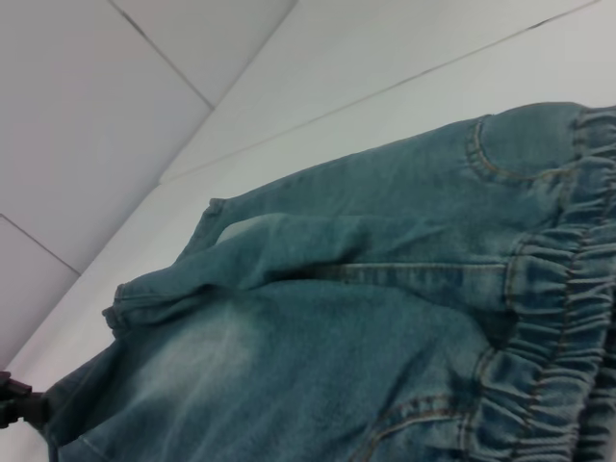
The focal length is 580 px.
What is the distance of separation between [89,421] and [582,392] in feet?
1.423

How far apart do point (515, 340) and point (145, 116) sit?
900mm

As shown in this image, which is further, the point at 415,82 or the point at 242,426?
the point at 415,82

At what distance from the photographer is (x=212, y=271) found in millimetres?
456

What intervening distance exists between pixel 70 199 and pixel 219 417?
0.674 metres

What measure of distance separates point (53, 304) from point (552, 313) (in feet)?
2.749

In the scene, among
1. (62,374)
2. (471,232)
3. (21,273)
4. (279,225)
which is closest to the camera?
(471,232)

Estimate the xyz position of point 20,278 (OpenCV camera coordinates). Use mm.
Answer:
(-441, 70, 885)

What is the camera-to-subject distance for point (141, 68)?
3.388 ft

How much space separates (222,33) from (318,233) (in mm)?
869

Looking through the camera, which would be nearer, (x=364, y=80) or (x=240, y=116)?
(x=364, y=80)

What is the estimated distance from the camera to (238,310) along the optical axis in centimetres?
45.6

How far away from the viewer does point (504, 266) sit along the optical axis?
0.275 meters

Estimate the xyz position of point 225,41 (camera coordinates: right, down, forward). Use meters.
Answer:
(-0.173, -0.374, 1.150)

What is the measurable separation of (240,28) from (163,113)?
259mm

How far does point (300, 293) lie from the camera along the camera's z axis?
398 mm

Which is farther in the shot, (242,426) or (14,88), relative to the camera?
(14,88)

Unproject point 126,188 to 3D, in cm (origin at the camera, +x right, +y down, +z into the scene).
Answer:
(-32.1, -7.6, 100.2)

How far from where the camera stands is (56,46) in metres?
0.938

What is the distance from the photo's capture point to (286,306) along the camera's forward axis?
1.322 feet

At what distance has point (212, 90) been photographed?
44.28 inches

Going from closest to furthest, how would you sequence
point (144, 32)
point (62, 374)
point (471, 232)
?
point (471, 232), point (62, 374), point (144, 32)

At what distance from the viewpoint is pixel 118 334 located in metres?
0.587
